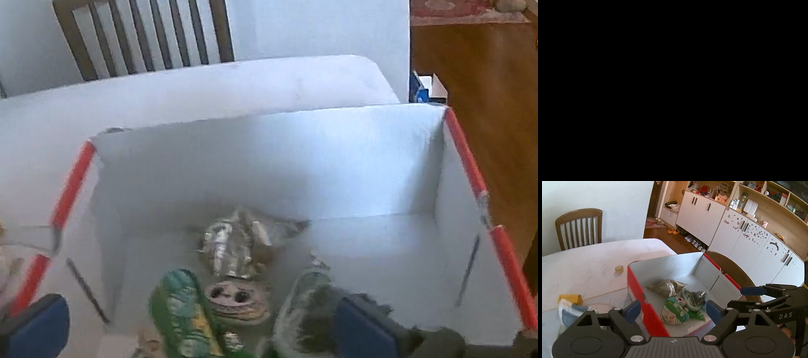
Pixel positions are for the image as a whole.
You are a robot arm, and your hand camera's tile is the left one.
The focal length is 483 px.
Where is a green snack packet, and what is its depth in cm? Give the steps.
Location: (187, 328)
Endpoints: (160, 343), (213, 323)
Span in the image = √((213 - 160)² + (343 - 323)²) = 57 px
True span ≈ 3.6 cm
Distance from the camera = focal length × true span / span in the image = 483 × 3.6 / 57 = 30.5 cm
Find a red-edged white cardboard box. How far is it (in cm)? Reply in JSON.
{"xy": [462, 163], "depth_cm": 28.3}
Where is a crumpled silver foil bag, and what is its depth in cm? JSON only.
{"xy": [239, 237], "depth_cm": 33.6}
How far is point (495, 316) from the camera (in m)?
0.229
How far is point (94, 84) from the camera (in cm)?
69.3
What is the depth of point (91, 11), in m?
1.213
